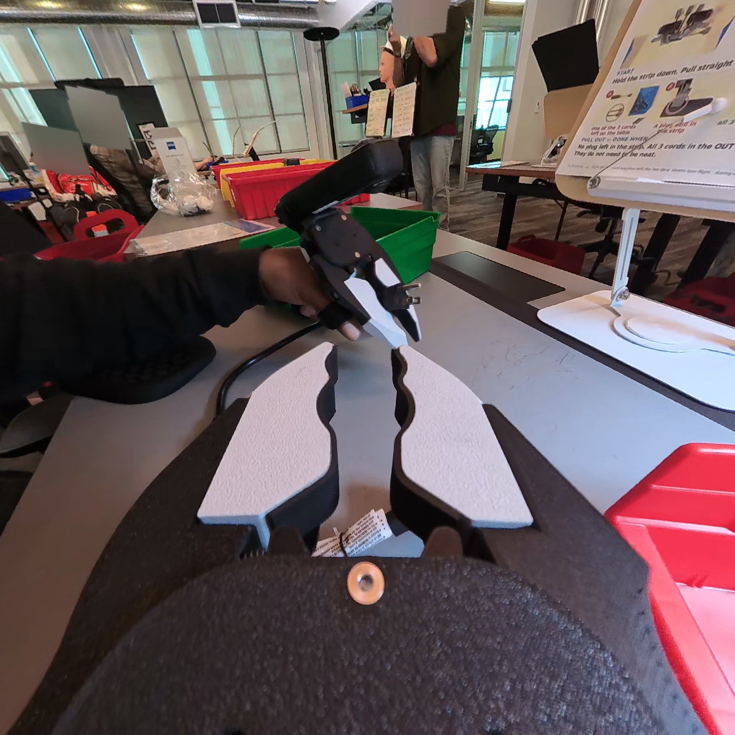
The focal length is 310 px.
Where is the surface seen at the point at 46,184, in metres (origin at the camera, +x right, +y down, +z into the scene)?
(-3.542, -2.017, 3.403)

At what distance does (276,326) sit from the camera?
46.9cm

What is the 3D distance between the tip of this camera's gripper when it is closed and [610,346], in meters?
0.35

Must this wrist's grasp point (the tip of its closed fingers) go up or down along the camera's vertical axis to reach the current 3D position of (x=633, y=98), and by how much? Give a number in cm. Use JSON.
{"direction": "up", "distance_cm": 26.5}

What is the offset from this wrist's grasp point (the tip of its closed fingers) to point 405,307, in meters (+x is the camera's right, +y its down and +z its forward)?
(0.037, -0.050, 0.156)

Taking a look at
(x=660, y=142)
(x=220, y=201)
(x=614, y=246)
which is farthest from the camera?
(x=614, y=246)

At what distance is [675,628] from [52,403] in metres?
0.65

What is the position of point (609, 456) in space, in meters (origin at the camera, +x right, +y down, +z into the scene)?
(0.194, 0.072, 0.248)

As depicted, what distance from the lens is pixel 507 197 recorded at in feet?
7.44

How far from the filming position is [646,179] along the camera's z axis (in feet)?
0.96

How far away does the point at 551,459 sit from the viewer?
251mm

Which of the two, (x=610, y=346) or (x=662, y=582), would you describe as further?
(x=610, y=346)

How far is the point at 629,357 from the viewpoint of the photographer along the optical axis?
34.0cm

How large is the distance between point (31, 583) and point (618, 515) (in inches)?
14.21

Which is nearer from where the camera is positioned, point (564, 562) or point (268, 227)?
point (564, 562)

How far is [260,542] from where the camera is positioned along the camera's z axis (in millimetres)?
64

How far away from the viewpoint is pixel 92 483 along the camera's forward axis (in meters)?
0.27

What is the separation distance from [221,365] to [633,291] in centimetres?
217.4

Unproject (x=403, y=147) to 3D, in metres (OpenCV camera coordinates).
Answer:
(0.391, -2.379, 3.336)

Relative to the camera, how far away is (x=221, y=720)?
0.04 metres

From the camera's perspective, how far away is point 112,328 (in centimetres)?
31.4

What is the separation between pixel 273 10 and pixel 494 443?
25.040ft

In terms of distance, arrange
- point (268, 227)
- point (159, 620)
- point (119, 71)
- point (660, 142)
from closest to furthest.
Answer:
point (159, 620)
point (660, 142)
point (268, 227)
point (119, 71)

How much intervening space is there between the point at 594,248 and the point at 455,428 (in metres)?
2.83

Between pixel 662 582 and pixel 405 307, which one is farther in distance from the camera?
pixel 405 307

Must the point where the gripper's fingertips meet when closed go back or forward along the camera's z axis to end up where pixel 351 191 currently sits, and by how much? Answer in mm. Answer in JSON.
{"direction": "forward", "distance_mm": 95}

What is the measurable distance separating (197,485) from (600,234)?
3989 mm
